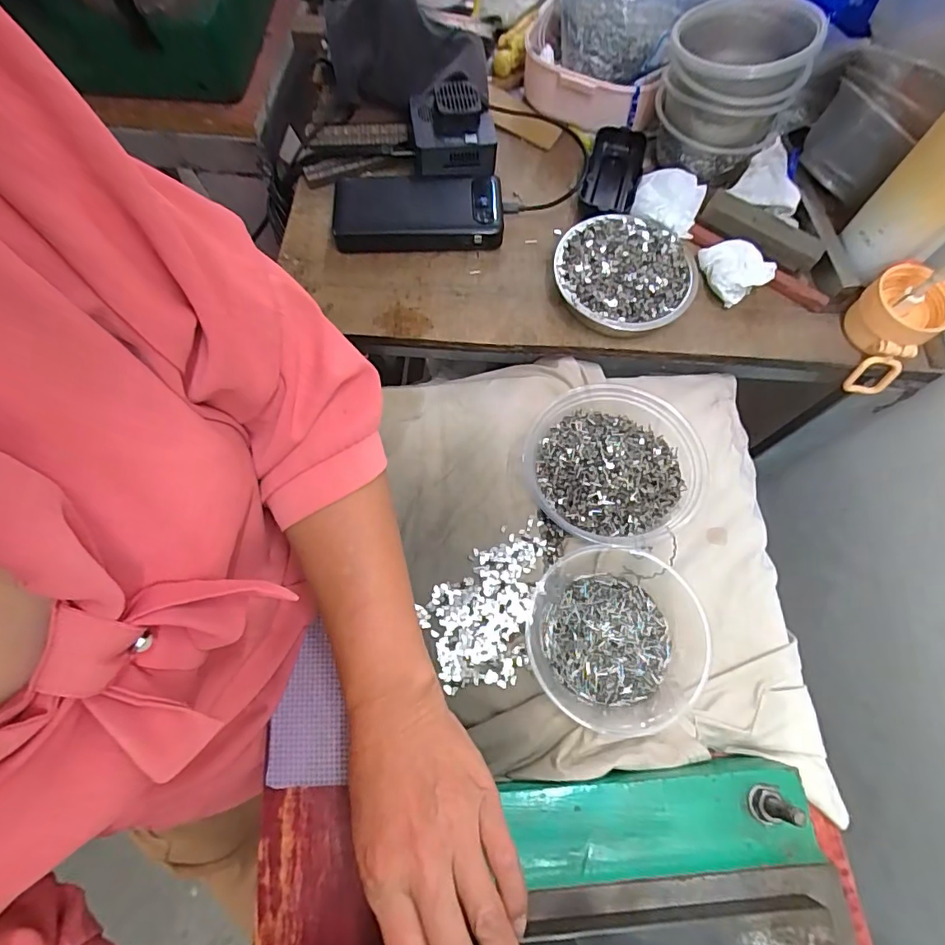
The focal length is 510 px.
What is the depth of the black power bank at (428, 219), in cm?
48.5
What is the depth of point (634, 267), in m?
0.438
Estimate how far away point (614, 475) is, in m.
0.388
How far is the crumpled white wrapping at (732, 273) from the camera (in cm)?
46.5
